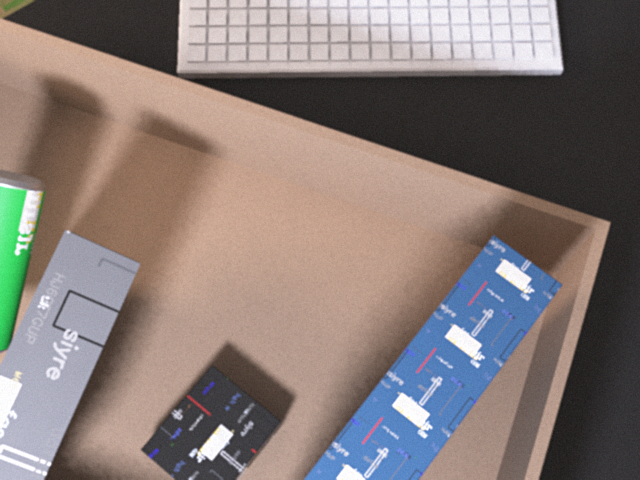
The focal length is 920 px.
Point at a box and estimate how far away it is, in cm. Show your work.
Position in the image: (212, 432)
Endpoints: (176, 407), (248, 467)
Size in pixels = √((248 − 176)² + (467 − 407)²) = 94 px
Real size ≈ 7.4 cm
Distance from the camera = focal length × real size ÷ size in pixels = 920 × 7.4 ÷ 94 = 72.4 cm
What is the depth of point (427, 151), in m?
0.842
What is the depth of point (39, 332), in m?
0.624
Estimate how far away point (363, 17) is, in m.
0.867
